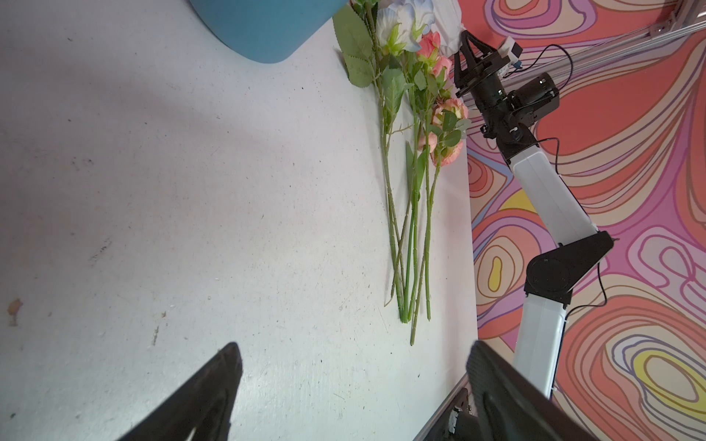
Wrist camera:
- Would an arrow drawn from the gripper pointing away from the pink rose at (432, 135) aim to the right or left?
A. left
B. right
- A. left
- If someone pokes the left side of the pink rose at (432, 135) from the camera's perspective, does it slide farther or closer with respect to the blue vase at (263, 28)?
A. farther
B. closer
- A. farther
- Making a collage where they overlap and the real depth order is kept, which of the blue vase at (263, 28) or the pink rose at (432, 135) goes behind?
A. the blue vase
B. the pink rose
- B. the pink rose
- To stretch a string straight from the camera to one object, which needs the longer string, the pink rose at (432, 135) or the blue vase at (263, 28)?
A. the blue vase
B. the pink rose
- B. the pink rose
- Judging by the camera image, is 'the gripper is not to the left of the blue vase at (263, 28)' true or false?
A. false
B. true
- B. true
